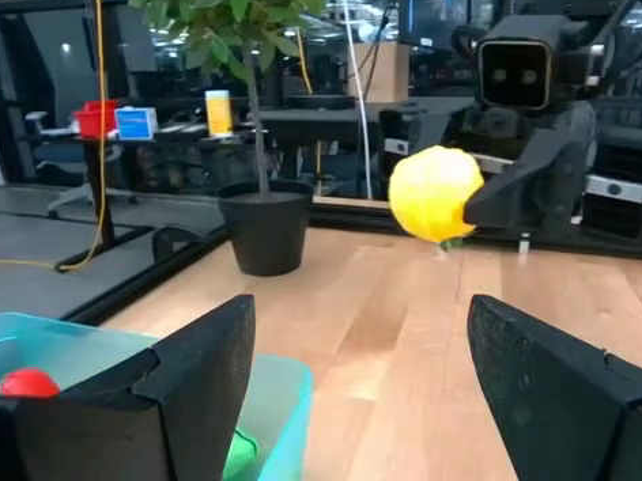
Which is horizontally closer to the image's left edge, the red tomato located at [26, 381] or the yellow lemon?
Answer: the red tomato
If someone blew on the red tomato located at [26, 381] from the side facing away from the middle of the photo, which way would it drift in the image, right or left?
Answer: right
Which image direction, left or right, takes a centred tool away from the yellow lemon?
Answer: left
